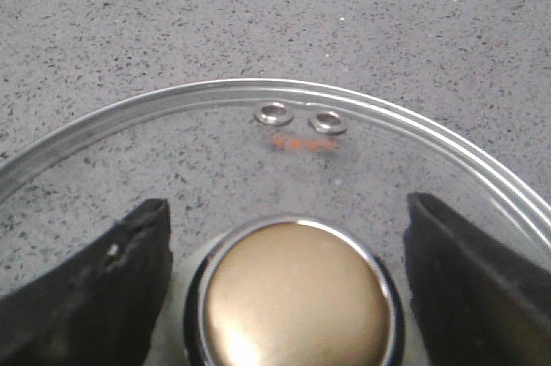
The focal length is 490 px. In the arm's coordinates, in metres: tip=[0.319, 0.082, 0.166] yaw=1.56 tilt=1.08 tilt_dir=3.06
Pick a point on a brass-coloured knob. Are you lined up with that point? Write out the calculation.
Brass-coloured knob: at (299, 303)
Going straight down, the gripper lands at: (286, 254)
Error right in the image ≈ 0.003 m
Error up in the image ≈ -0.012 m
Image right, in the arm's axes = (cos(yaw), sin(yaw)) = (cos(1.56), sin(1.56)) = (0.011, 1.000)
Image up, in the arm's axes = (-sin(yaw), cos(yaw)) = (-1.000, 0.011)
Move = error right × image right + error up × image up = 0.003 × (0.011, 1.000) + (-0.012) × (-1.000, 0.011) = (0.012, 0.003) m
Goal = tip + move = (0.319, 0.082) + (0.012, 0.003) = (0.331, 0.085) m
Distance to move = √(0.012² + 0.003²) = 0.012 m
Lined up (within 0.02 m)? 0.012 < 0.02, so yes
